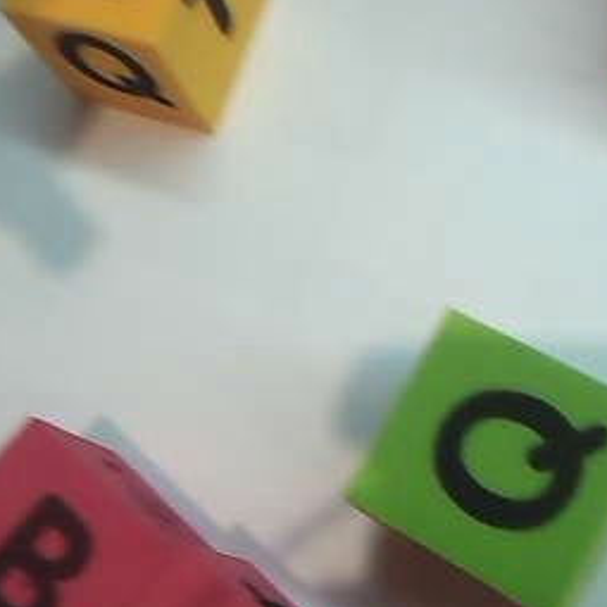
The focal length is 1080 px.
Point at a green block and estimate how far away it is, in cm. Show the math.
Pixel: (508, 460)
Opposite edges: (452, 563), (562, 365)
Apparent size = √((562 - 452)² + (563 - 365)²) = 227 px
Physical size ≈ 4.8 cm
Depth = focal length · physical size / apparent size = 1080 · 4.8 / 227 = 22.8 cm
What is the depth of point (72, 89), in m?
0.338
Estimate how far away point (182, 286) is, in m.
0.317
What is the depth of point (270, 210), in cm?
31.6
